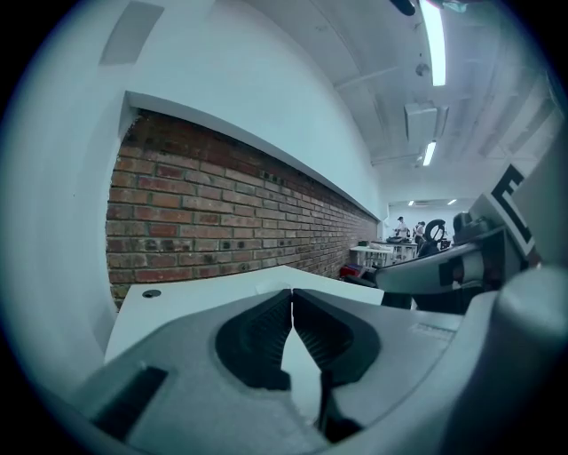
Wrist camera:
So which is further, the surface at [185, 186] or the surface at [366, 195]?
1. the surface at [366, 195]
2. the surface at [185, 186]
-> 1. the surface at [366, 195]
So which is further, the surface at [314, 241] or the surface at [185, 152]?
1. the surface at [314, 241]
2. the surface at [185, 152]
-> 1. the surface at [314, 241]
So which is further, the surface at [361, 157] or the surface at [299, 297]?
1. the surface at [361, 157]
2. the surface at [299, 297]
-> 1. the surface at [361, 157]
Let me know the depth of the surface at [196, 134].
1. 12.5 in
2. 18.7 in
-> 2. 18.7 in
